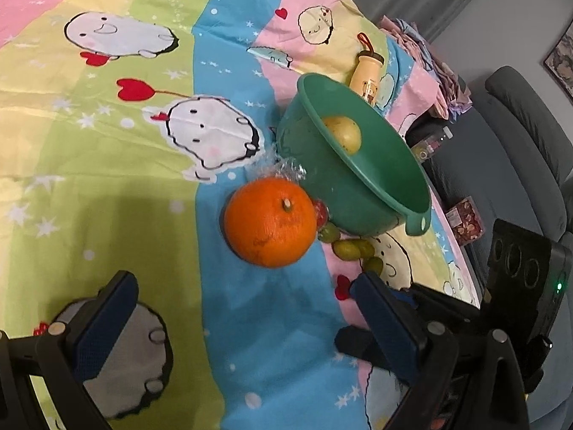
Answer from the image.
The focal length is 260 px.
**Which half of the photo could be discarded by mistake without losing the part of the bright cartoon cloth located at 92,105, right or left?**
Right.

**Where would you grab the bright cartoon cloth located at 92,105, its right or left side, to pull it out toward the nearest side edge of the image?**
Left.

